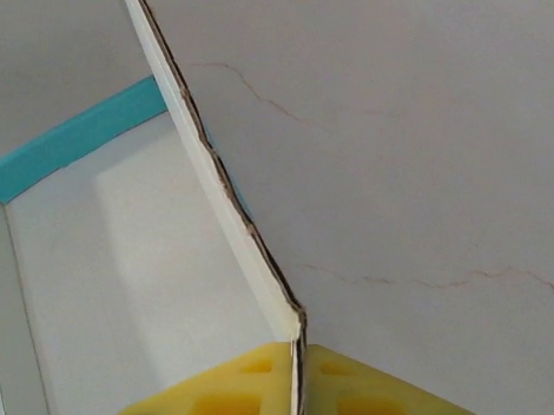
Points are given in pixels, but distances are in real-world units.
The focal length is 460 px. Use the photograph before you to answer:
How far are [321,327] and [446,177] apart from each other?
0.124 m

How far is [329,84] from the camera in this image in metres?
0.324

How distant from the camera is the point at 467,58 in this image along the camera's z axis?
0.327 meters

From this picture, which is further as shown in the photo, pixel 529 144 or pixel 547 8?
pixel 547 8

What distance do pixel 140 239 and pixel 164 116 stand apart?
89mm

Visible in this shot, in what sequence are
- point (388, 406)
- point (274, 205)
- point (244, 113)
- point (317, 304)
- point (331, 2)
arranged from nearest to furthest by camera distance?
point (388, 406), point (317, 304), point (274, 205), point (244, 113), point (331, 2)

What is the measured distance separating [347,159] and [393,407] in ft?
0.792

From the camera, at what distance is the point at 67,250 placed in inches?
11.31

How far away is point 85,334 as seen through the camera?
10.54 inches

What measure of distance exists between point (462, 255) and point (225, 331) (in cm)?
14.6

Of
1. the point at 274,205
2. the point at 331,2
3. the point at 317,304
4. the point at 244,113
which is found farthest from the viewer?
the point at 331,2

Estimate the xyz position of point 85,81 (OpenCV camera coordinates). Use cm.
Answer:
(-13.8, -9.0, 33.5)

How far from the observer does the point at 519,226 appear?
0.278 meters

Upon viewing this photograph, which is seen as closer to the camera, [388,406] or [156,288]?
[388,406]

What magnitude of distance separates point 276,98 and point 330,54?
0.177 feet

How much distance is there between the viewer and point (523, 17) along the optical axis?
1.108 feet

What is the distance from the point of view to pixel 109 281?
27.9 centimetres

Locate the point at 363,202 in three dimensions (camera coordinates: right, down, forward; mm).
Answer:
(54, -3, 290)

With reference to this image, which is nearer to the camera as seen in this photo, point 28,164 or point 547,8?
point 28,164

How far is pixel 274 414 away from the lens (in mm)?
66

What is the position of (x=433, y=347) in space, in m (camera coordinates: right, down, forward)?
(0.087, 0.078, 0.255)

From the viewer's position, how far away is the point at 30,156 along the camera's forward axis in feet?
0.951

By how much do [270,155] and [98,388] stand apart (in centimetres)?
17.0
